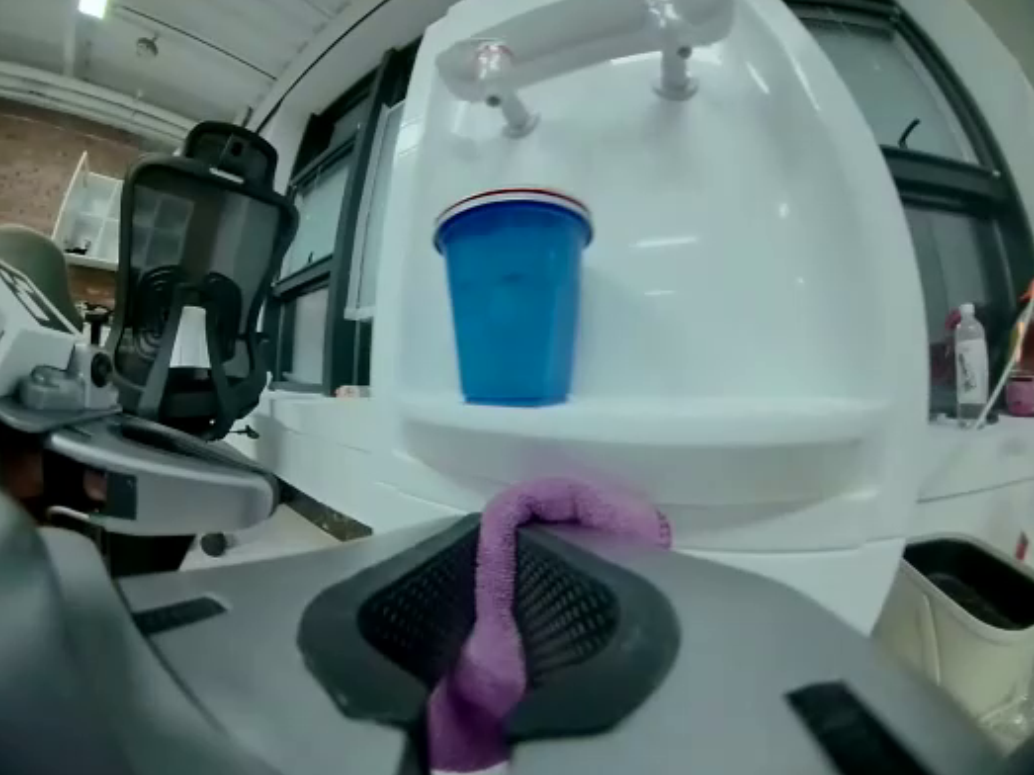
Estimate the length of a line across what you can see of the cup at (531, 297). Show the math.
Physical size ≈ 5.2 cm
Endpoints: (449, 297), (580, 297)
Size in pixels = 580 - 449 = 131 px
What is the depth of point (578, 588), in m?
0.064
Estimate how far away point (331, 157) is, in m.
1.476
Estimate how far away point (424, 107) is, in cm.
18.8
